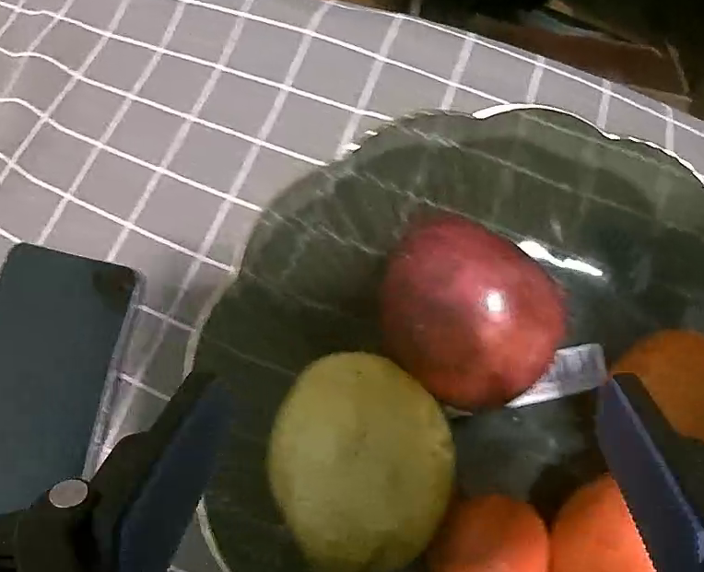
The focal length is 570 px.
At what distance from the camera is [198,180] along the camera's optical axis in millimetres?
265

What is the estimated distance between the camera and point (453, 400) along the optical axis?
0.626 feet

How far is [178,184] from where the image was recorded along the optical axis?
0.866 feet

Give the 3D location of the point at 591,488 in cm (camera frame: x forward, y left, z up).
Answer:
(17.4, -8.0, -7.2)

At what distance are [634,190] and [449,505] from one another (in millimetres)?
157

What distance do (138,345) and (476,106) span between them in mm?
199

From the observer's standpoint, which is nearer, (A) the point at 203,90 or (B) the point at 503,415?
(B) the point at 503,415

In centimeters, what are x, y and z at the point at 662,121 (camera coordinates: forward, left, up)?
(26.7, -17.0, 8.8)

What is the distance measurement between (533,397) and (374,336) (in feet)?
0.237

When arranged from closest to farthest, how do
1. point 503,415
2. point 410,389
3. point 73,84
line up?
point 410,389 → point 503,415 → point 73,84

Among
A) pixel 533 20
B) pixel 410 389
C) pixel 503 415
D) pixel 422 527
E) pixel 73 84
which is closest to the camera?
pixel 422 527

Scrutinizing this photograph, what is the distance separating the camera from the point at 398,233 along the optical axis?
0.249m

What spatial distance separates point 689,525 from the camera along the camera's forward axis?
66 millimetres

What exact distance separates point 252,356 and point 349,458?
0.181 feet

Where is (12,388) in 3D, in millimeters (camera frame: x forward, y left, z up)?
(212, 148, -48)

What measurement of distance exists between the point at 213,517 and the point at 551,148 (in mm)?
210

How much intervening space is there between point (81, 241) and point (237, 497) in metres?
0.149

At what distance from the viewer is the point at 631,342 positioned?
23.6 centimetres

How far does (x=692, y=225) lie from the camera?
218mm

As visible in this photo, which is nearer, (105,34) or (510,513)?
(510,513)

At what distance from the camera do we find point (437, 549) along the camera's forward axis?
0.178m

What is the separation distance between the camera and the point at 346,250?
0.234 metres

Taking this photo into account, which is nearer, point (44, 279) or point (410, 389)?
point (410, 389)
